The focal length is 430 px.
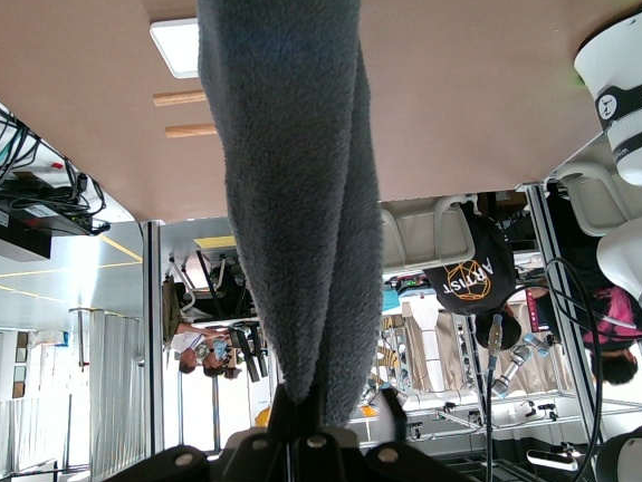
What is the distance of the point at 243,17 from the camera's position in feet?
0.469

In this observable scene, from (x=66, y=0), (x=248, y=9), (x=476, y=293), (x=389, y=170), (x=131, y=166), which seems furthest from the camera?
(x=476, y=293)

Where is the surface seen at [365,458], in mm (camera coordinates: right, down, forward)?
(12, 57, 111)

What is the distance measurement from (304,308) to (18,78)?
71.2 centimetres

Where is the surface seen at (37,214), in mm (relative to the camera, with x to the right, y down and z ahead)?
(-652, -60, 999)

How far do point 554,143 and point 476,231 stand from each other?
0.773 m

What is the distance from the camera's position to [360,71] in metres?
0.161

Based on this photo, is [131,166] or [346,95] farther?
[131,166]

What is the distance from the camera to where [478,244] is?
5.580ft

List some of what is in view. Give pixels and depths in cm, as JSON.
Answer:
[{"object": "grey cloth", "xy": [299, 201], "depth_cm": 14.7}]

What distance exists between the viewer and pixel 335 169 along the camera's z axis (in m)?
0.150

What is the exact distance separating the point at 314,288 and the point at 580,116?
3.086ft

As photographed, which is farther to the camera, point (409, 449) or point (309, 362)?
point (309, 362)

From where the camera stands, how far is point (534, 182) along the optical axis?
3.916ft

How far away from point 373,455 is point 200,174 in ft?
3.091

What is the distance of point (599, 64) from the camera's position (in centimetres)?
64.5

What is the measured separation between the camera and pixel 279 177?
0.147m

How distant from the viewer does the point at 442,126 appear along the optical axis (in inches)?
34.17
